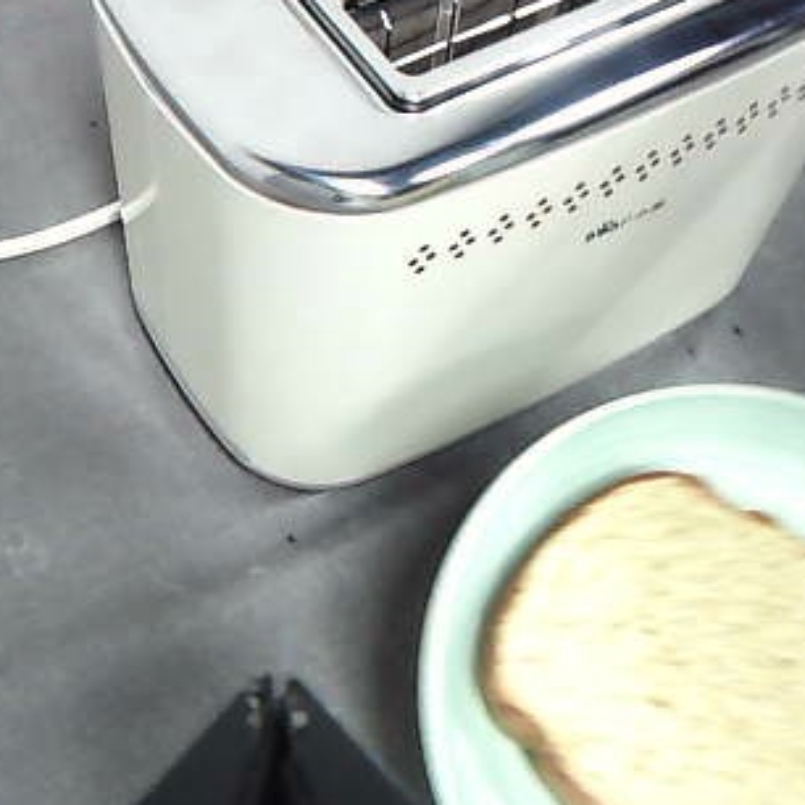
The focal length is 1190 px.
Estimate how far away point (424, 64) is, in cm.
38.6
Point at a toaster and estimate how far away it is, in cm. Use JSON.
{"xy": [432, 193], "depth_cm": 32.3}
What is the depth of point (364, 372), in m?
0.39
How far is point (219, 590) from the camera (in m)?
0.46
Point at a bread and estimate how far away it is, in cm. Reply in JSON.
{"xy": [703, 687], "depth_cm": 36.2}
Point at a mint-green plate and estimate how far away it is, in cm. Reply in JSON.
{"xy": [790, 456], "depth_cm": 42.6}
